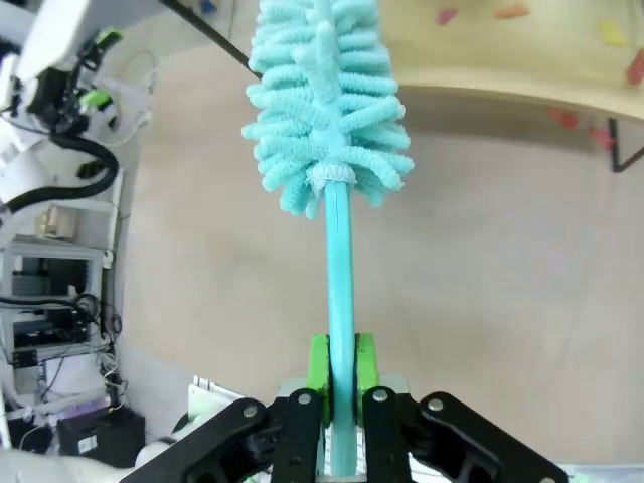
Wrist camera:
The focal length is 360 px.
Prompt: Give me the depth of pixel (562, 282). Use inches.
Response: Roughly 14.8 inches from the viewpoint.

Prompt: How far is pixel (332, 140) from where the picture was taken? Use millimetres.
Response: Around 133 millimetres.

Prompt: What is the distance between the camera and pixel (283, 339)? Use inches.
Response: 20.1 inches from the camera.

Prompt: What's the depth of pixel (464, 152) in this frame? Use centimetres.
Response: About 42.8 centimetres.

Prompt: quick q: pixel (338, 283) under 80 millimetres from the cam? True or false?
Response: False.

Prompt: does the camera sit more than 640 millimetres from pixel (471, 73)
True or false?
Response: False.

